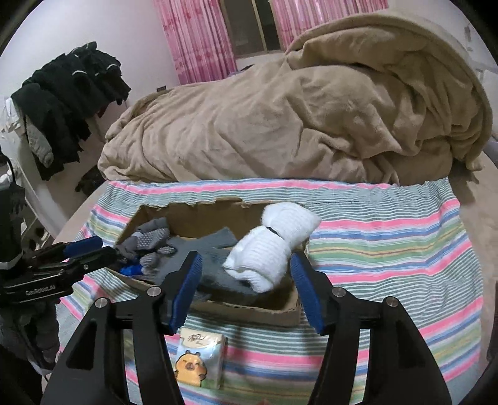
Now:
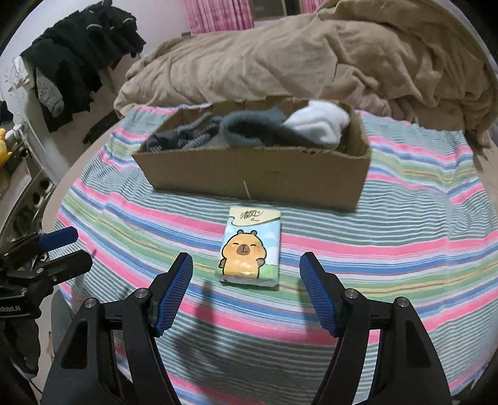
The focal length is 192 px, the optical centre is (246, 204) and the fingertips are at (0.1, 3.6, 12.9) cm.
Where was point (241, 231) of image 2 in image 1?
[189, 351]
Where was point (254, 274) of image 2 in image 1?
[197, 385]
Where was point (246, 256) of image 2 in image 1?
[192, 371]
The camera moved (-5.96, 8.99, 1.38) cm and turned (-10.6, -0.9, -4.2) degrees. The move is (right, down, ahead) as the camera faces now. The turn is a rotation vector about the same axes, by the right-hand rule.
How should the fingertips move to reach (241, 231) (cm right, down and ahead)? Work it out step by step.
Match in image 1: (189, 351)
Lens distortion: too large to triangulate
Estimated depth ~ 15.1 cm
Right of the camera = (x - centre x) * depth / focal length = (241 - 246) * 15.1 / 192 = -0.4 cm
Down from the camera = (y - centre y) * depth / focal length = (231 - 204) * 15.1 / 192 = 2.1 cm
From the fingertips = (right, down, depth) - fingertips = (-0.4, 2.1, 15.1) - (0.1, 3.6, 12.9) = (-0.5, -1.5, 2.2) cm
Between the fingers? no
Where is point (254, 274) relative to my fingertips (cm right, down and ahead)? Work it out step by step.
Match in image 1: (197, 385)
Lens distortion: too large to triangulate
Estimated depth ~ 12.8 cm
Right of the camera ~ 0.6 cm
Down from the camera ~ 4.9 cm
From the fingertips = (right, down, depth) - fingertips = (0.6, 4.9, 12.8) - (0.1, 3.6, 12.9) = (0.5, 1.3, -0.1) cm
Between the fingers? maybe
